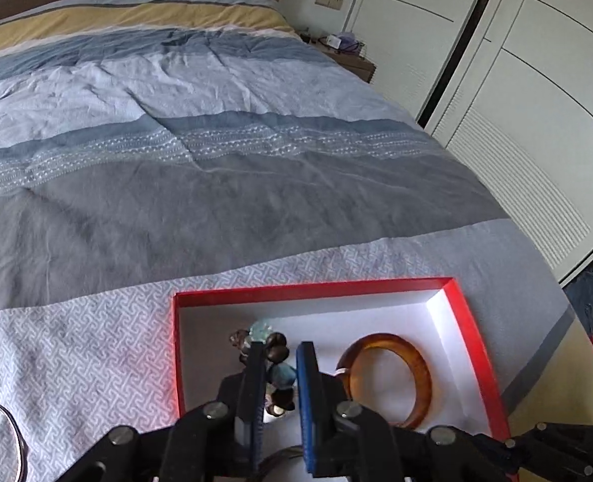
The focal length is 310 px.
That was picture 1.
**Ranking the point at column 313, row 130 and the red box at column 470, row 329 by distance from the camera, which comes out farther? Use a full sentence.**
Out of the point at column 313, row 130 and the red box at column 470, row 329, the one further from the camera is the point at column 313, row 130.

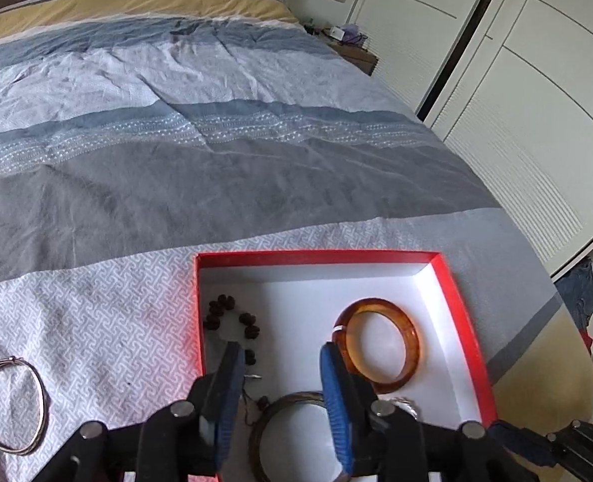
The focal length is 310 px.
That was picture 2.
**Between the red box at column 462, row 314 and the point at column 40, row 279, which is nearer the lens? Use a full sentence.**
Between the point at column 40, row 279 and the red box at column 462, row 314, the one that comes first in depth is the point at column 40, row 279.

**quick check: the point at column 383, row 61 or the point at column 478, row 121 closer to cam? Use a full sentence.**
Of the two, the point at column 383, row 61 and the point at column 478, row 121, the one nearest the camera is the point at column 478, row 121.

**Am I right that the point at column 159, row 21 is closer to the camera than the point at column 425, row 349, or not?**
no

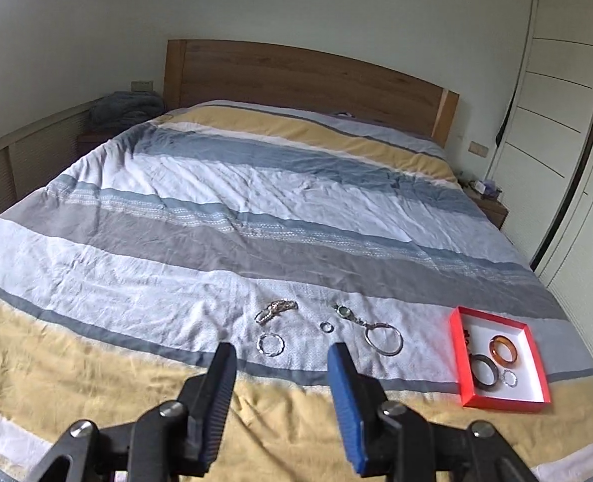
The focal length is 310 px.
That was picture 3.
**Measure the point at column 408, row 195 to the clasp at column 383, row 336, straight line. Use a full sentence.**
The actual distance between the point at column 408, row 195 and the clasp at column 383, row 336 is close to 0.775m.

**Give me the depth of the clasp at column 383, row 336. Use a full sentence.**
From where the picture was taken, the clasp at column 383, row 336 is about 0.493m away.

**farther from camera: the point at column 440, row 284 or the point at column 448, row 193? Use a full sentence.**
In this photo, of the point at column 440, row 284 and the point at column 448, row 193, the more distant one is the point at column 448, row 193.

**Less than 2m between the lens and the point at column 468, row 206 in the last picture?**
yes

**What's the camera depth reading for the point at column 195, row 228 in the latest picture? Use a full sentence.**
The camera sees the point at column 195, row 228 in the latest picture at a depth of 0.653m.

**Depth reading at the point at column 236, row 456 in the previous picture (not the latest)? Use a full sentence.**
The distance between the lens and the point at column 236, row 456 in the previous picture (not the latest) is 0.145m.

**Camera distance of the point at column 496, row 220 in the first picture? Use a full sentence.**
The range from the camera to the point at column 496, row 220 in the first picture is 0.405m.

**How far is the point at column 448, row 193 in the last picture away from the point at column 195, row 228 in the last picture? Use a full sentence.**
distance from the point at column 448, row 193 in the last picture to the point at column 195, row 228 in the last picture is roughly 1.153m

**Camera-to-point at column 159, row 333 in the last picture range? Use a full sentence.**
The range from the camera to the point at column 159, row 333 in the last picture is 0.403m.

